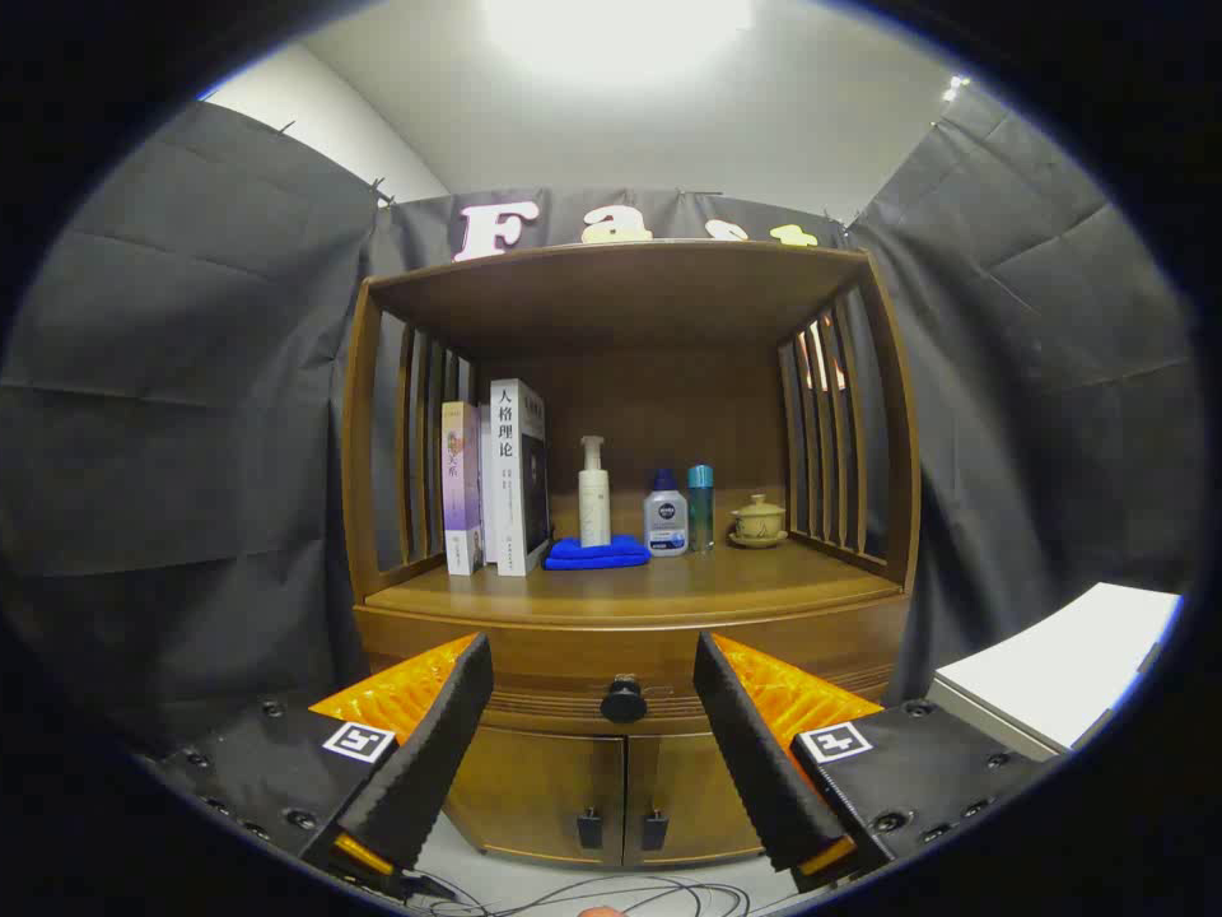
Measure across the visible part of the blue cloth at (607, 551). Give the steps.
True size: about 12.6 cm
Opposite edges: (548, 555), (647, 549)
Size in the image = sqrt((647 - 548)^2 + (555 - 549)^2) = 99 px
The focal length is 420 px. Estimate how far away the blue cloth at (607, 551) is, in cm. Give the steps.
Depth = focal length * true size / size in the image = 420 * 12.6 / 99 = 53.5 cm
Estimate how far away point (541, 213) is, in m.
1.179
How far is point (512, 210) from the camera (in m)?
1.149
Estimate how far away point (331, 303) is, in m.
0.882
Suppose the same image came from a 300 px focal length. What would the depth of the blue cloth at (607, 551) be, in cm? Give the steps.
Depth = focal length * true size / size in the image = 300 * 12.6 / 99 = 38.2 cm
